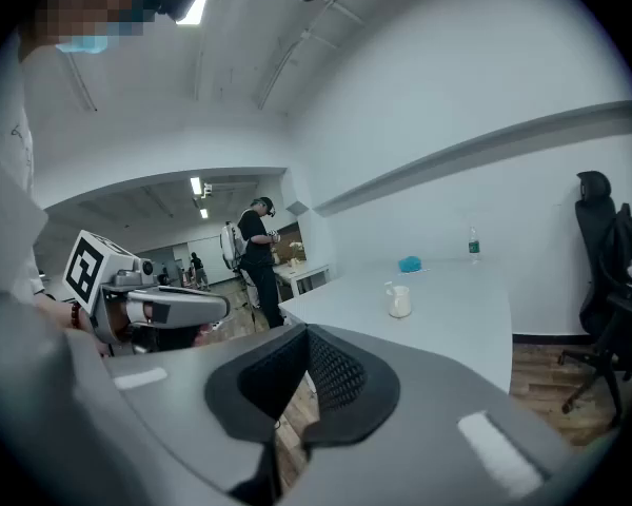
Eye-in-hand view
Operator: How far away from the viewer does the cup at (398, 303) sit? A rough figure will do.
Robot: Somewhere near 0.50m.
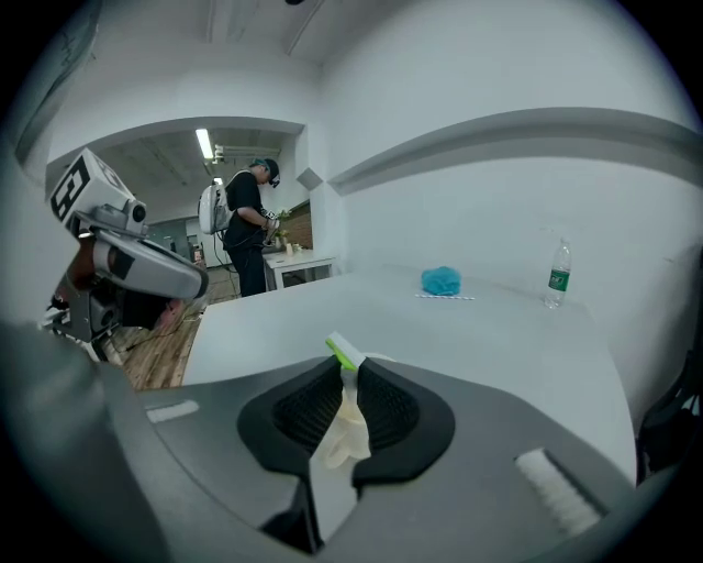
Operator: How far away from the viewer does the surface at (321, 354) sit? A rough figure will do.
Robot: Somewhere near 0.29m.
